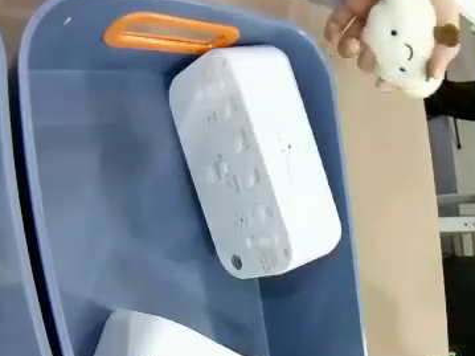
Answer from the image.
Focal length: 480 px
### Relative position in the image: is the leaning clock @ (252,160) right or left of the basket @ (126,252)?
right

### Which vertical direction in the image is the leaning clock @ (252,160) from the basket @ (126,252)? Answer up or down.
up

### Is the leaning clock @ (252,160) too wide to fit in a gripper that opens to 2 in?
yes

